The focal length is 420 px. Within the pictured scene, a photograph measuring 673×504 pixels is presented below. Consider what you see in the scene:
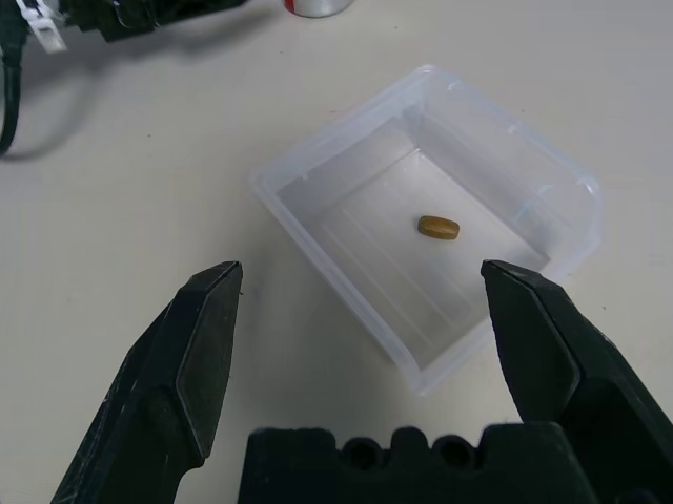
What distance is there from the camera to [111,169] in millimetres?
251

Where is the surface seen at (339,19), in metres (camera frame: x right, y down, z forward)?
(0.009, -0.173, 0.309)

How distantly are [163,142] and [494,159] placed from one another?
0.19m

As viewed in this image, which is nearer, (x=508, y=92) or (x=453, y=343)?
(x=453, y=343)

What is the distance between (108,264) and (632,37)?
345 millimetres

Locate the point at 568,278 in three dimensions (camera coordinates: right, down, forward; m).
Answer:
(0.108, 0.013, 0.185)

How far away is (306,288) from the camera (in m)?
0.20

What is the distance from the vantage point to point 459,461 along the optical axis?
6.2 cm

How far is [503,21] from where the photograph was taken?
0.29m

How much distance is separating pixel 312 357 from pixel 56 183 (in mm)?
194

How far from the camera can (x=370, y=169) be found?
0.23 m

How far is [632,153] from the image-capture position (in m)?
0.22

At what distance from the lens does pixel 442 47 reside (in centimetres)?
27.9

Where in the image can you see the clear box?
(315,168)

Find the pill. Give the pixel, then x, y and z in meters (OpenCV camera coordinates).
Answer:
(440, 226), at (0.052, -0.012, 0.194)

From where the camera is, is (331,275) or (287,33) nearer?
(331,275)

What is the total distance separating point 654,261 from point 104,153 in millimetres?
303

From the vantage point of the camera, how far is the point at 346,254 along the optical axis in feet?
0.65
